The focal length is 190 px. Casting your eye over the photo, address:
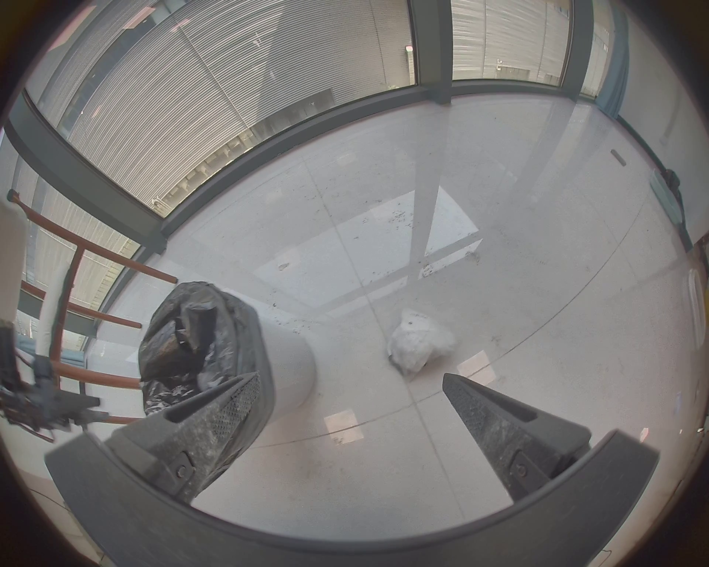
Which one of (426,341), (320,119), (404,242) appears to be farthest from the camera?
(320,119)

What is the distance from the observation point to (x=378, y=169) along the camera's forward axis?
51.5 cm

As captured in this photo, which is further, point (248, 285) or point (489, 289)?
point (248, 285)

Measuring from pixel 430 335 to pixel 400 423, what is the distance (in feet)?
0.590

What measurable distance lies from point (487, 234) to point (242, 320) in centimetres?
49.5

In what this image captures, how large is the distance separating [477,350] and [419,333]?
0.137 m

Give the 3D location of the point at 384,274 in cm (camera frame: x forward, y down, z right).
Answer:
(41.0, -2.2, 6.9)

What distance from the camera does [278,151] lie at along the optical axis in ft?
2.144

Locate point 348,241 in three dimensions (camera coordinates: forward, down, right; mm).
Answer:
(456, -105, -10)

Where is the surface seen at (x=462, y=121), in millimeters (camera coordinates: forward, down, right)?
(515, -608, 409)

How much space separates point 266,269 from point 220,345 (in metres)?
0.364

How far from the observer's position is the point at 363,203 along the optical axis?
48.4 cm

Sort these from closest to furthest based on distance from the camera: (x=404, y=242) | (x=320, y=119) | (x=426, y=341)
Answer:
(x=426, y=341) < (x=404, y=242) < (x=320, y=119)

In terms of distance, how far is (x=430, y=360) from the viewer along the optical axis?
33.2 cm

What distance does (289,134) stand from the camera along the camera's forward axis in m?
0.626

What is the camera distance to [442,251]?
0.397 metres

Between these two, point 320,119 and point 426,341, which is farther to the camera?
point 320,119

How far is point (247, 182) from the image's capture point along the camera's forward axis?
648 millimetres

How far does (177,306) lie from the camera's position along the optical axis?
0.180 metres

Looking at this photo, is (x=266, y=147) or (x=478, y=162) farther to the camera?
(x=266, y=147)

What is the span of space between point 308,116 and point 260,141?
0.744ft

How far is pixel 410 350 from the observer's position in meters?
0.299

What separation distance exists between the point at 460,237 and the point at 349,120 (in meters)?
0.669
